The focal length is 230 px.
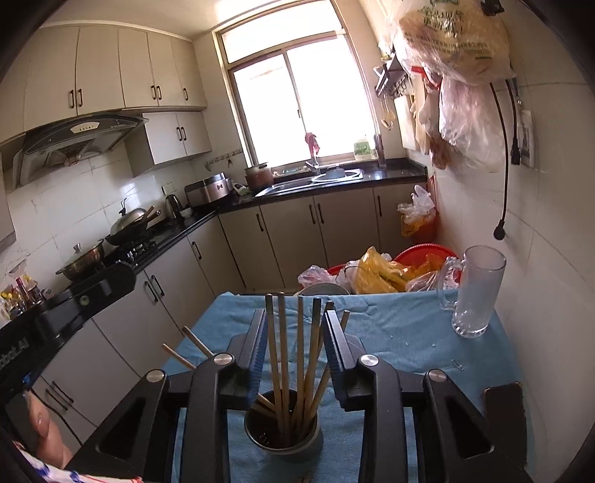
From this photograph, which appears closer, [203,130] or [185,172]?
[203,130]

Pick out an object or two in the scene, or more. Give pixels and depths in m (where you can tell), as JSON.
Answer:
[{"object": "cup", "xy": [285, 433], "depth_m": 0.211}, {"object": "chopsticks", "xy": [301, 356]}]

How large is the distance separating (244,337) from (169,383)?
39 millimetres

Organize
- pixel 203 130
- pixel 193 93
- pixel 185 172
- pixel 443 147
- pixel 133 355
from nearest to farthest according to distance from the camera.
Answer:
pixel 443 147 → pixel 133 355 → pixel 193 93 → pixel 203 130 → pixel 185 172

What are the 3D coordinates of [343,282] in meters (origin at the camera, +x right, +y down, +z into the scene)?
(0.189, 0.100, 0.856)

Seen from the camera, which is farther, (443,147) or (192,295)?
(192,295)

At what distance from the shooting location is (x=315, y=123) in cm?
168.6

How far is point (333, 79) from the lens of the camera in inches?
56.74

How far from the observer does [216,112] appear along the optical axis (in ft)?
5.627

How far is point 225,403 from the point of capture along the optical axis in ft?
0.214

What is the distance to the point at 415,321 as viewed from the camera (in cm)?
39.1

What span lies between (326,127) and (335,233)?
0.965 metres

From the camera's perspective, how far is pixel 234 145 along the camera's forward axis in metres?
1.852

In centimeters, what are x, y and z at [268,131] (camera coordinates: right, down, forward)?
(-22.7, -113.2, 182.9)

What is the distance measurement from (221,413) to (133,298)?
3.764 ft

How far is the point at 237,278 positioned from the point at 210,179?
2.645 feet

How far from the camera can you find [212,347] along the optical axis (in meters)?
0.458

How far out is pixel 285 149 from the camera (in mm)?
1881
